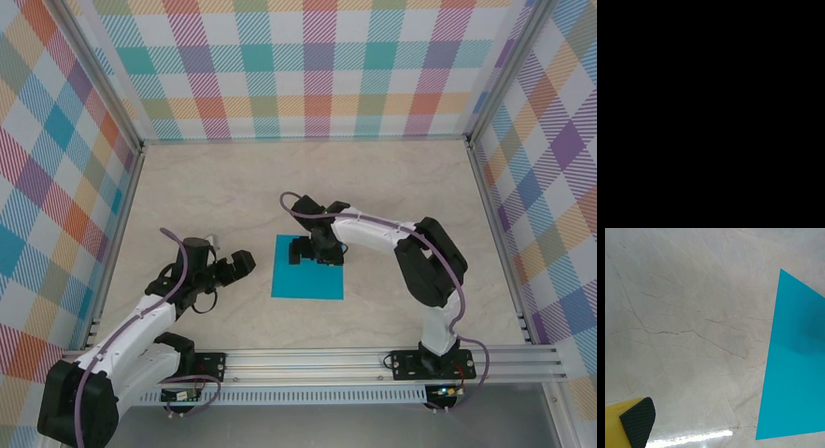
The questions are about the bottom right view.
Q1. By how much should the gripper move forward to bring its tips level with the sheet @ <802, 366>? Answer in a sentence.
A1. Measured along the approach axis, the fingertips are short of the sheet @ <802, 366> by 5.1 in.

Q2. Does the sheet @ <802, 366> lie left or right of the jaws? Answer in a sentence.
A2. Measured against the claw, the sheet @ <802, 366> lies right.

